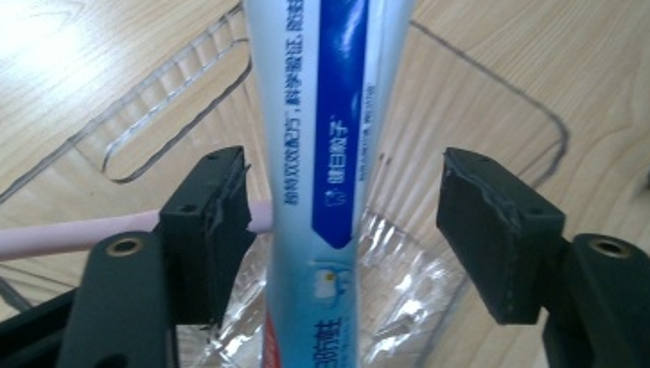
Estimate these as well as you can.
- Guess how far the pink toothbrush at (x=20, y=241) is from the lens. Give it in millimetres.
- 73 mm
- Guess how far the toothpaste tube at (x=334, y=148) is from the lens. Give it in millimetres.
- 93 mm
- Guess how far pixel (x=250, y=359) is from the lens. Give it in millimetres.
- 166 mm
- Guess how far pixel (x=473, y=209) is from the lens. Give it in millimetres.
- 94 mm
- Guess how far pixel (x=293, y=90) is from the lens. Give it in millimetres.
- 88 mm
